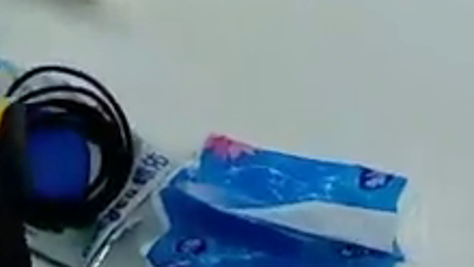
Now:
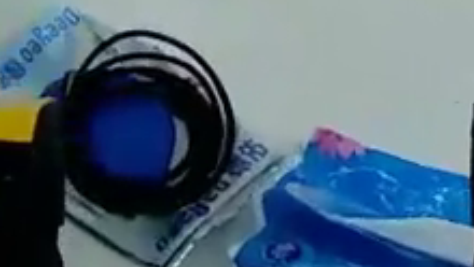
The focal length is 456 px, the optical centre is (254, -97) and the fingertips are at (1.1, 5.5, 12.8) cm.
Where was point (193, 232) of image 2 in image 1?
[109, 236]
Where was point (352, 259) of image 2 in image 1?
[254, 247]
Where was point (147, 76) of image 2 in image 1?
[60, 107]
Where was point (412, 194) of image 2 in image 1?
[300, 185]
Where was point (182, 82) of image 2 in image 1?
[90, 110]
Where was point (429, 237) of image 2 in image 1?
[319, 221]
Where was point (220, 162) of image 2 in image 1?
[129, 175]
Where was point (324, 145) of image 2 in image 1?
[217, 150]
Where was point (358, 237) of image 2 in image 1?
[253, 226]
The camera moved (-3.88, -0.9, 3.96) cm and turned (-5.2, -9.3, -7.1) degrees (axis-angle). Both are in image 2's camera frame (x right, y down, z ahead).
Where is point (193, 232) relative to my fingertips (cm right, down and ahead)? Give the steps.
Same point in image 1: (109, 236)
Lens distortion: too large to triangulate
Estimated depth ≈ 20.2 cm
Right of the camera ≈ -3.4 cm
Down from the camera ≈ 18.3 cm
Offset = (right, down, depth) - fingertips = (-3.4, 18.3, 20.2) - (1.1, 5.5, 12.8) = (-4.5, 12.8, 7.4) cm
Between the fingers? no
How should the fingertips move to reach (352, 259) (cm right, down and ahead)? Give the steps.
Same point in image 1: (254, 247)
Lens distortion: too large to triangulate
Estimated depth ≈ 17.1 cm
Right of the camera ≈ 4.8 cm
Down from the camera ≈ 17.7 cm
Offset = (right, down, depth) - fingertips = (4.8, 17.7, 17.1) - (1.1, 5.5, 12.8) = (3.7, 12.2, 4.3) cm
Between the fingers? no
